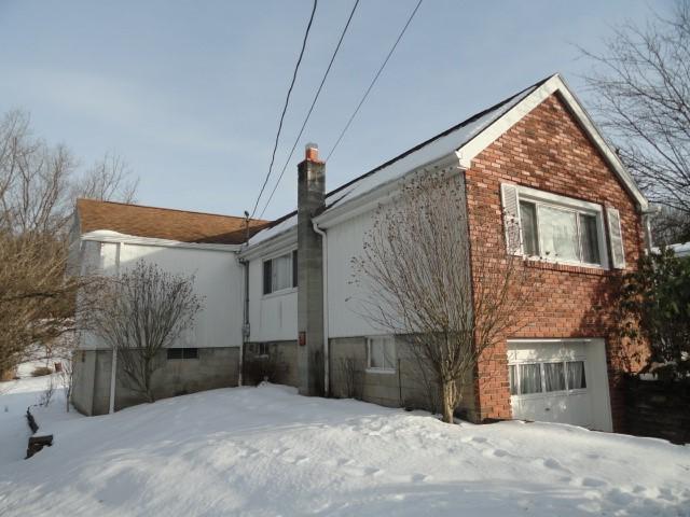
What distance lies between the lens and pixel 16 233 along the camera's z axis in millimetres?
11508

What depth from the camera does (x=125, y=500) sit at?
17.7 ft

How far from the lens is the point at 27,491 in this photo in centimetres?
666

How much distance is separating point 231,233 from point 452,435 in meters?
11.6

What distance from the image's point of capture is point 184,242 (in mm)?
13742

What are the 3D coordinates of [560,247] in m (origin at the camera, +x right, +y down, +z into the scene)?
(3.85, -0.20, 8.84)

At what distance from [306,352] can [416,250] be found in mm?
4064

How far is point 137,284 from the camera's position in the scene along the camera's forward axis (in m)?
12.4

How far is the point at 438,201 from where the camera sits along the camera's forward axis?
7.60 m

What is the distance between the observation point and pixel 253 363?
12.6m

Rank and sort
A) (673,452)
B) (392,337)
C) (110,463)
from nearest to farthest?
(673,452) → (110,463) → (392,337)

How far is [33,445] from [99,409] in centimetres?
215

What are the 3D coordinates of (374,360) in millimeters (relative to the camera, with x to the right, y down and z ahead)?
(550, 1890, 9156)

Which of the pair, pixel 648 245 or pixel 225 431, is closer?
pixel 225 431

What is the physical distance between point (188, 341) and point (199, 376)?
98cm

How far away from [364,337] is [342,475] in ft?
14.5

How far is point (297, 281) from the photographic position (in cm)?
1203

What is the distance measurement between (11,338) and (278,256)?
19.8 ft

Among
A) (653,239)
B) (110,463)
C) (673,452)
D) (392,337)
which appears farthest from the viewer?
(653,239)

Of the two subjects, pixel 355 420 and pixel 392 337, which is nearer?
pixel 355 420

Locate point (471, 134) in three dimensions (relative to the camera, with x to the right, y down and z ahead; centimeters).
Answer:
(204, -201, 795)

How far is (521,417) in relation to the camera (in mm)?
7734

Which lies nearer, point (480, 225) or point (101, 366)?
point (480, 225)
